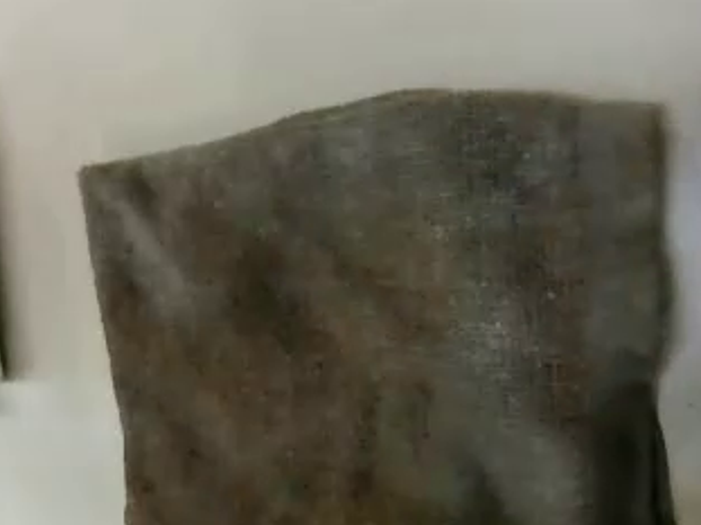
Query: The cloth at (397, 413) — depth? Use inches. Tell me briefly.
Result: About 7.5 in.
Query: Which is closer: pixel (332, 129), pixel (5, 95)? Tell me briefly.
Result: Should be pixel (332, 129).
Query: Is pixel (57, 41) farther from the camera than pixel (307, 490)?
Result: Yep.
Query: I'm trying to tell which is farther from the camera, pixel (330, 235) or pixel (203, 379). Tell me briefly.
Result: Pixel (203, 379), by depth.
